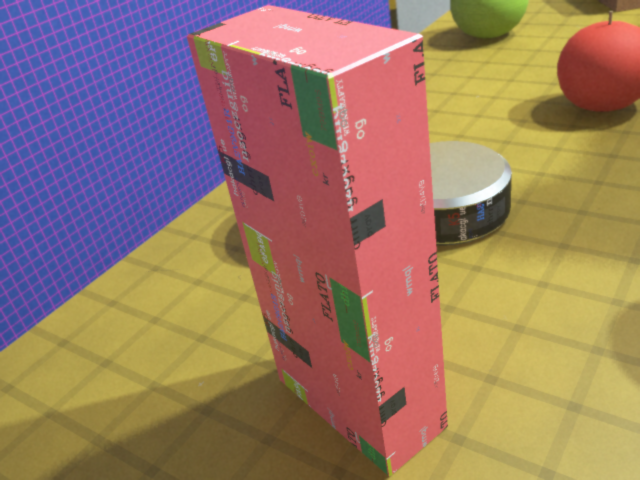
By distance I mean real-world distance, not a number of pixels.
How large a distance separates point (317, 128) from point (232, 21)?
7.3 centimetres

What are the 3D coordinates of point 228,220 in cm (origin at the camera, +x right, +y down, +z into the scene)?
(-6.8, -1.5, 48.1)

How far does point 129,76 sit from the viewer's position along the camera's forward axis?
2.081 ft

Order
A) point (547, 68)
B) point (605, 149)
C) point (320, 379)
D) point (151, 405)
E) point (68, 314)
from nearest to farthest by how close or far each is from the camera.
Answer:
point (320, 379)
point (151, 405)
point (68, 314)
point (605, 149)
point (547, 68)

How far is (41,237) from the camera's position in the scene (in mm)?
590

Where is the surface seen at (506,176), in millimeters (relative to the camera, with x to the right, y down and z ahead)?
(118, -40, 409)

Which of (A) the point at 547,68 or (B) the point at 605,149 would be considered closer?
(B) the point at 605,149

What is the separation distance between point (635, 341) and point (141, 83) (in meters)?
0.51

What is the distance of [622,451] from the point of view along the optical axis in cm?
27.5

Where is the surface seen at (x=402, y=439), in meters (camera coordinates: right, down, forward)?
(0.035, 0.086, 0.277)

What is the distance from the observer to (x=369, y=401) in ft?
0.85

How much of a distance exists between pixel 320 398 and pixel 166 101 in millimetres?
465

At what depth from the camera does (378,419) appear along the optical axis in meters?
0.26

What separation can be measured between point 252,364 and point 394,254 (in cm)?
15.4

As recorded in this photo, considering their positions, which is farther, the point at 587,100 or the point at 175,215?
the point at 175,215

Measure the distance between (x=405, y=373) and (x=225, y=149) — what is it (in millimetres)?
115

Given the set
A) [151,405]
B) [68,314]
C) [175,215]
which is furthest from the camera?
[175,215]

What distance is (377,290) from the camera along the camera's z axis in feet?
0.75

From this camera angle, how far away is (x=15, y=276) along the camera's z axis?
0.58 m

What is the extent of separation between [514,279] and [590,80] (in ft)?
0.69

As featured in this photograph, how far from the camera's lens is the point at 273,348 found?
323mm

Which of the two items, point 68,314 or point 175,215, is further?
point 175,215

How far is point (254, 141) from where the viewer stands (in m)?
0.23
